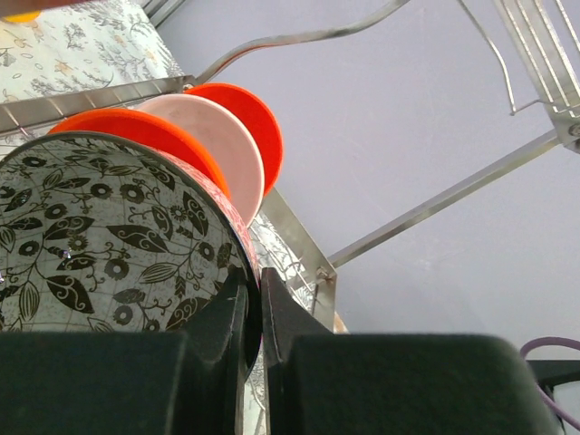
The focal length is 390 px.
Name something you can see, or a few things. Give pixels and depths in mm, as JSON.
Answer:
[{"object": "orange-red bowl", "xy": [139, 128], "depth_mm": 180}, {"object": "black-and-white patterned bowl", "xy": [102, 230], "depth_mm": 173}]

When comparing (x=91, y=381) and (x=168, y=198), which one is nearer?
(x=91, y=381)

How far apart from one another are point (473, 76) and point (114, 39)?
1.590 feet

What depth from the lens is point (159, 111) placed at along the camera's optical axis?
239mm

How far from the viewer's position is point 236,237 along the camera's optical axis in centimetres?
12.5

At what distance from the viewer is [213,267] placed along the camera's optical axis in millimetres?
173

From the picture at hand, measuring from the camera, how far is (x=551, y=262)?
2.014 ft

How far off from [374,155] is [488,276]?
0.870 feet

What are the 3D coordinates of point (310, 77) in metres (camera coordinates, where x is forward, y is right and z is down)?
(0.615, 0.031, -0.219)

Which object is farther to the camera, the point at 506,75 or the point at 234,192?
the point at 506,75

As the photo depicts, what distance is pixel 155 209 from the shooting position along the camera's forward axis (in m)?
0.170

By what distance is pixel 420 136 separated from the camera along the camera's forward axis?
0.604 meters

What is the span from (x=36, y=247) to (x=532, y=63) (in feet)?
1.396

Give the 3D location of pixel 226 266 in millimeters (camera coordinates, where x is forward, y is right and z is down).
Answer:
(168, -28, 21)

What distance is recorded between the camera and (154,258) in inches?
7.13

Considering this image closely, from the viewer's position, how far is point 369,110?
609 millimetres

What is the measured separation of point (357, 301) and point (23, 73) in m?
0.584

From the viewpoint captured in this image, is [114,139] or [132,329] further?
[132,329]
